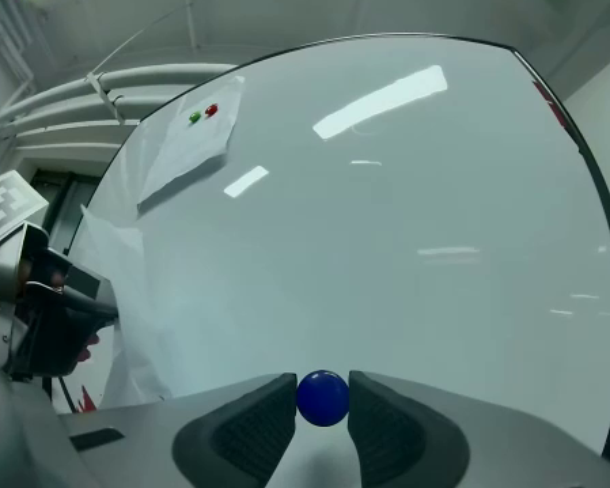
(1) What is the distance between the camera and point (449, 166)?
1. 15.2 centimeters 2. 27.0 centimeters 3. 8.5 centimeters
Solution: 1
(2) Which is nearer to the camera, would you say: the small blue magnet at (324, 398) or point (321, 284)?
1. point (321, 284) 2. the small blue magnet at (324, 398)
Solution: 2
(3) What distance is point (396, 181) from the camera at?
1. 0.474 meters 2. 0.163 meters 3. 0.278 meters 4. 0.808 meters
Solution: 2
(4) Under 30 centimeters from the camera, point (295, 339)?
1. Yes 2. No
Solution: 1
